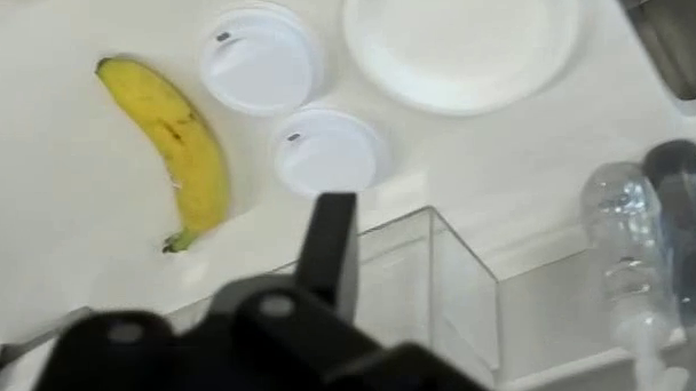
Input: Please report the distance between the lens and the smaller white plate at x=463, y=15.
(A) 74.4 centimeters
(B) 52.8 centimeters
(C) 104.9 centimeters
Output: (B)
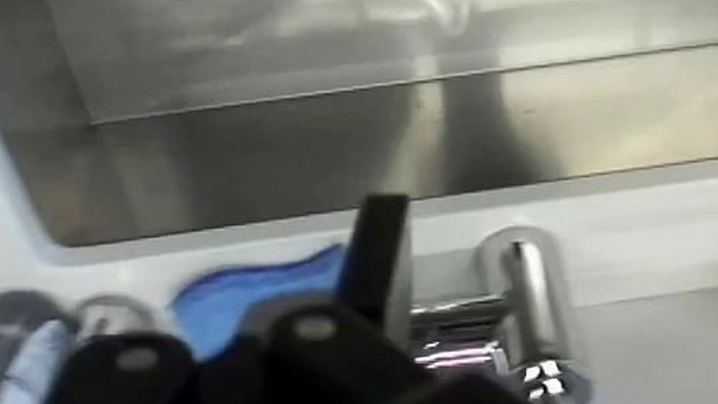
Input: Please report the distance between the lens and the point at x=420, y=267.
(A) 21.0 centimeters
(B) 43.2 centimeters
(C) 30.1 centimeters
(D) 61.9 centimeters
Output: (D)
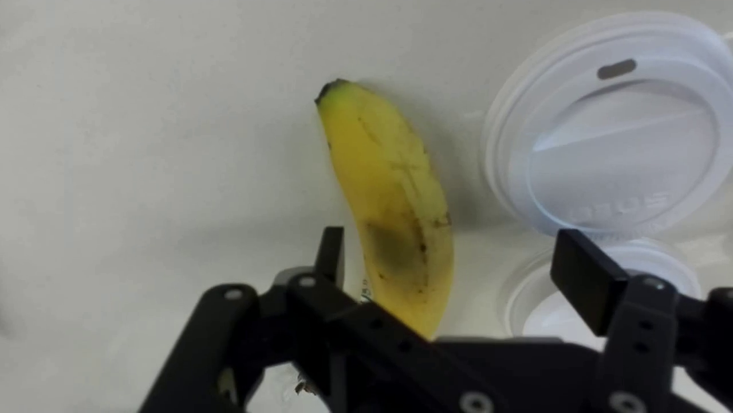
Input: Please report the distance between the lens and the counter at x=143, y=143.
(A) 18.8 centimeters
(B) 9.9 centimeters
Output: (A)
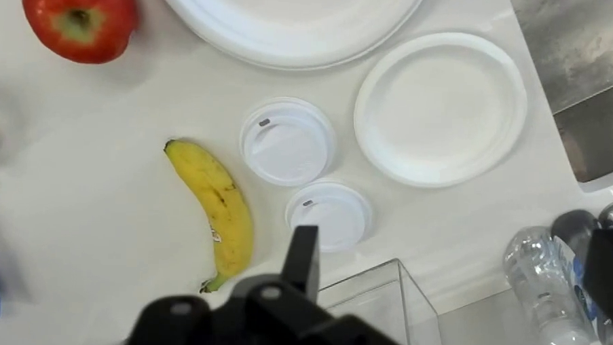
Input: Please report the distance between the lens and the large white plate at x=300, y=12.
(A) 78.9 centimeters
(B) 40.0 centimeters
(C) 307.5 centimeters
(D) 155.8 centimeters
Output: (B)
